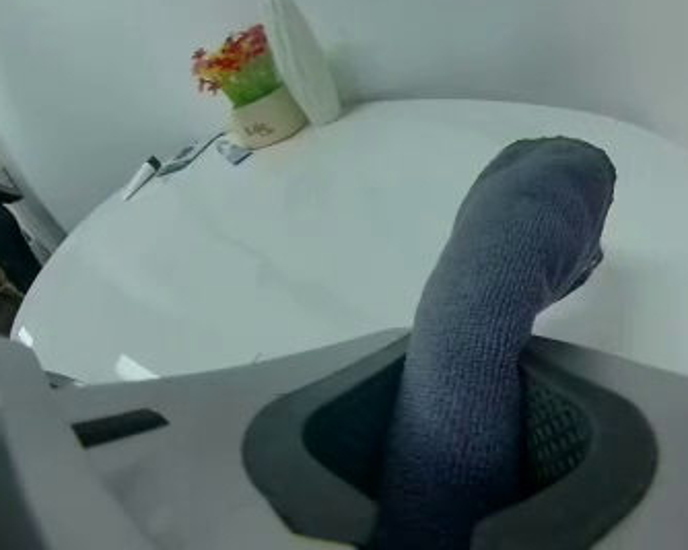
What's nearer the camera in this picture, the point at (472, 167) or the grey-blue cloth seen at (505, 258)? The grey-blue cloth seen at (505, 258)
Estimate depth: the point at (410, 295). ~22 cm
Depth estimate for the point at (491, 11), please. ~29 cm
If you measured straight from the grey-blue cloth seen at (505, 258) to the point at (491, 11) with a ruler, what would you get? ~43 cm
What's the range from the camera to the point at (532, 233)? ~8 cm
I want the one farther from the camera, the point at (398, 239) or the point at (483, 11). The point at (483, 11)
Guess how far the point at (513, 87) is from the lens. ~36 cm
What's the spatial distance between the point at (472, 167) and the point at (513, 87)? ~23 cm
